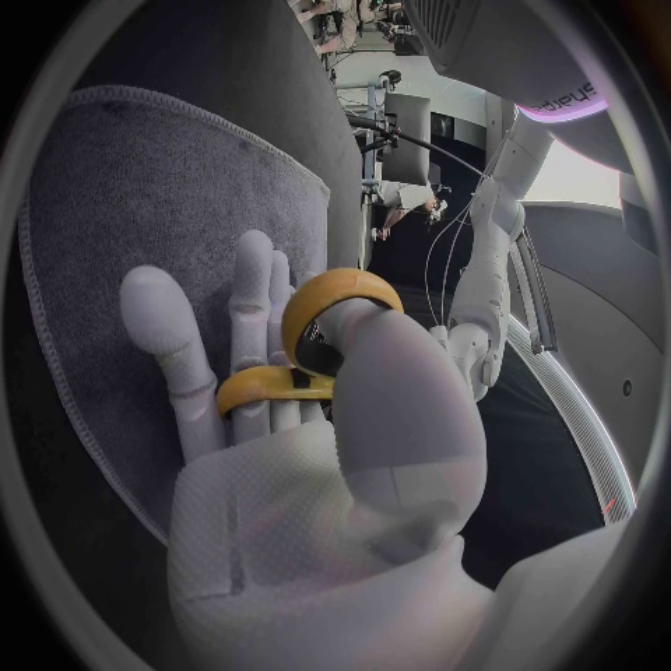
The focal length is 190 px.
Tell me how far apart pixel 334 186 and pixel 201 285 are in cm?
31.3

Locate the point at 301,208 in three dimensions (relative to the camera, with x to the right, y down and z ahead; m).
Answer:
(-0.035, -0.118, 0.200)

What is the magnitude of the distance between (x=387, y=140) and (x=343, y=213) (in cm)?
58.7

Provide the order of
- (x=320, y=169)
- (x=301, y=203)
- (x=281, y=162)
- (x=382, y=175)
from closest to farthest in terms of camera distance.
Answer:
(x=281, y=162) < (x=301, y=203) < (x=320, y=169) < (x=382, y=175)

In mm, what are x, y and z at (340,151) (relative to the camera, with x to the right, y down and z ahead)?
(20, -302, 318)

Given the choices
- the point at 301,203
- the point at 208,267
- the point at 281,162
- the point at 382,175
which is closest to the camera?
the point at 208,267

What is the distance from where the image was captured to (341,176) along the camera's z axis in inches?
13.81

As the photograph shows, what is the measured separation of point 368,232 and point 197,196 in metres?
1.759

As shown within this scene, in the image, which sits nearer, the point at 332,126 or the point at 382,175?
the point at 332,126

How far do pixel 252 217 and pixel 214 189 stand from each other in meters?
0.040

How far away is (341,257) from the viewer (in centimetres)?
43.6

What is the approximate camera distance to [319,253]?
279mm

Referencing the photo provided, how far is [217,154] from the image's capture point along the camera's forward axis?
0.268ft

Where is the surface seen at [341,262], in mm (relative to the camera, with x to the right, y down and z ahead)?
(27, -141, 440)

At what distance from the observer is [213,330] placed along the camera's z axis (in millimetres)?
107

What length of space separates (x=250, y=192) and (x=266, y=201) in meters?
0.021

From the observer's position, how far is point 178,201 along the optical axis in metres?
0.068

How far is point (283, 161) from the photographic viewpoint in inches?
5.77

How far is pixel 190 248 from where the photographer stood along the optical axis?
0.082 meters

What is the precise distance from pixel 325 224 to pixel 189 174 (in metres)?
0.238

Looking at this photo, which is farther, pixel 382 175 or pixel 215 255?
pixel 382 175

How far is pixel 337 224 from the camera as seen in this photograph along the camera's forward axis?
371mm

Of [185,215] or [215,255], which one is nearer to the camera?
[185,215]
